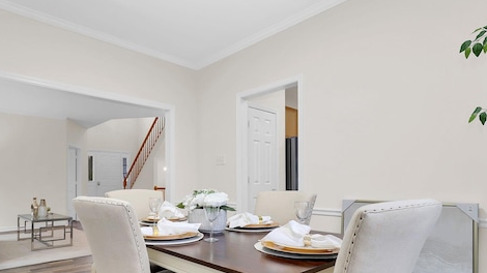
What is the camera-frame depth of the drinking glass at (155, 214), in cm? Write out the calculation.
Edge pixels: (158, 197), (154, 232)
True size parallel to the image plane ≈ 20.5 cm
Apparent size = √((158 − 154)² + (232 − 197)²) = 35 px
Focal length ≈ 300 px
Depth = focal length × true size / apparent size = 300 × 20.5 / 35 = 175.7 cm
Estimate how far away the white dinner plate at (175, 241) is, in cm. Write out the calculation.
Edge pixels: (145, 244), (203, 236)
True size parallel to the image plane ≈ 27.8 cm
Apparent size = √((203 − 145)² + (244 − 236)²) = 59 px
Depth = focal length × true size / apparent size = 300 × 27.8 / 59 = 141.4 cm
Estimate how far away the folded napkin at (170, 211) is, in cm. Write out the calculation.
Edge pixels: (159, 208), (185, 214)
True size parallel to the image plane ≈ 18.6 cm
Apparent size = √((185 − 159)² + (214 − 208)²) = 27 px
Depth = focal length × true size / apparent size = 300 × 18.6 / 27 = 206.7 cm
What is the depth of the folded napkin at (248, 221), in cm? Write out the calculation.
Edge pixels: (227, 222), (273, 221)
True size parallel to the image plane ≈ 28.7 cm
Apparent size = √((273 − 227)² + (222 − 221)²) = 46 px
Depth = focal length × true size / apparent size = 300 × 28.7 / 46 = 187.2 cm
